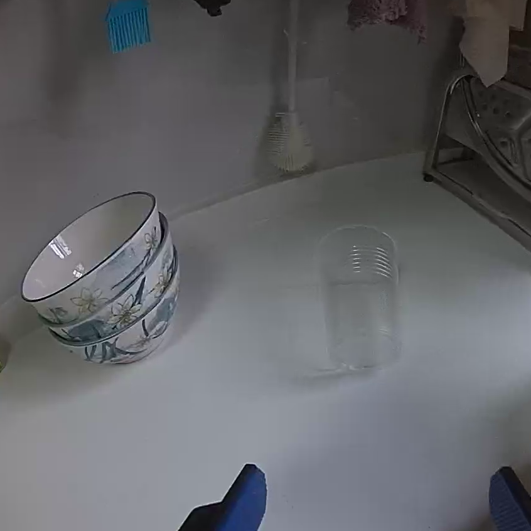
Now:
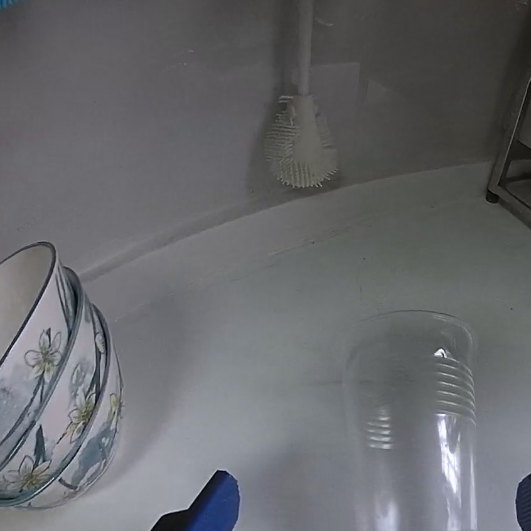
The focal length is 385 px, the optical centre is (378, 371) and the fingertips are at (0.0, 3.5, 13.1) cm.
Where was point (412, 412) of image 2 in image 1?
[362, 289]
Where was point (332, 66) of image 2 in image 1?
[310, 82]
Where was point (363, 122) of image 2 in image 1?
[331, 127]
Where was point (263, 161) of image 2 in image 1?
[264, 154]
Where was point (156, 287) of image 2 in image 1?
[191, 237]
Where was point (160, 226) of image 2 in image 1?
[195, 197]
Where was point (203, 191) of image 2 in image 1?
[225, 173]
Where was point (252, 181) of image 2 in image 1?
[256, 168]
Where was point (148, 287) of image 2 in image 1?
[185, 237]
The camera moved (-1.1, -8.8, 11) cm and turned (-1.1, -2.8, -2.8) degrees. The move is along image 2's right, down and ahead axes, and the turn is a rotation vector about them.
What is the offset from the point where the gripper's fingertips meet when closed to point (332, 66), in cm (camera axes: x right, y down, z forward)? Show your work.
Match in image 1: (310, 82)
Lens distortion: too large to triangulate
Depth by eye ≈ 17.7 cm
Right of the camera ≈ -2.7 cm
Down from the camera ≈ -18.3 cm
From the fingertips = (right, down, depth) − fingertips = (-2.7, -18.3, 17.7) − (0.0, 3.5, 13.1) = (-2.7, -21.8, 4.6) cm
Would closing now pinch that exact spot? no
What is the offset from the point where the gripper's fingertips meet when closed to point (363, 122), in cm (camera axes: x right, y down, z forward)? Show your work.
Match in image 1: (331, 127)
Lens distortion: too large to triangulate
Depth by eye ≈ 22.3 cm
Right of the camera ≈ -1.0 cm
Down from the camera ≈ -16.9 cm
From the fingertips = (right, down, depth) − fingertips = (-1.0, -16.9, 22.3) − (0.0, 3.5, 13.1) = (-1.0, -20.4, 9.2) cm
Would closing now pinch that exact spot? no
